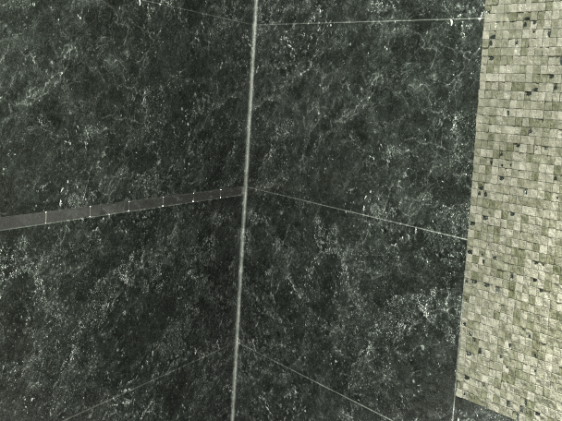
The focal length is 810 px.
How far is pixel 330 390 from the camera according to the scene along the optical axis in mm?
2469

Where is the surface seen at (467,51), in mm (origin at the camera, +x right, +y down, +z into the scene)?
(461, -397, 1957)

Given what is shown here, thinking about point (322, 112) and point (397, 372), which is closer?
point (397, 372)

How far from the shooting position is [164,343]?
254cm

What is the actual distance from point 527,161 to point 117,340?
124cm

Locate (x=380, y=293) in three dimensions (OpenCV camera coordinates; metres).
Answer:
(0.28, 0.23, 2.26)

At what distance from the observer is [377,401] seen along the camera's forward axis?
2288mm

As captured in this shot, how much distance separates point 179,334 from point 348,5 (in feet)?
3.73

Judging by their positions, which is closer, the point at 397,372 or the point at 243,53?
the point at 397,372

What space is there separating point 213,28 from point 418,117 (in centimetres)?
79

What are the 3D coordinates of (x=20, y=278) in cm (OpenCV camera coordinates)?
(-60, 16, 202)

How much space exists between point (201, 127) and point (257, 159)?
0.27 meters

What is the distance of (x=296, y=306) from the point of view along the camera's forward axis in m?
2.60

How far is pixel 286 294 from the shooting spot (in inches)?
104

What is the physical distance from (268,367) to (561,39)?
4.99 feet

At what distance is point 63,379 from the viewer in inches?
86.1

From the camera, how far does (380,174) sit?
2.25 meters

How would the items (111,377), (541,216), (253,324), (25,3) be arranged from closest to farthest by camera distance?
(541,216), (25,3), (111,377), (253,324)

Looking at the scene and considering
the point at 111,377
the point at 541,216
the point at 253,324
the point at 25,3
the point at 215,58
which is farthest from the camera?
the point at 253,324

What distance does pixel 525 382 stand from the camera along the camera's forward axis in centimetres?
184

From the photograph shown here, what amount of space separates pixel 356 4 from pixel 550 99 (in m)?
0.76

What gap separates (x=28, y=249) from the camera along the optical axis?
202 centimetres

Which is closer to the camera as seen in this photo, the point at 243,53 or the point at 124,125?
the point at 124,125
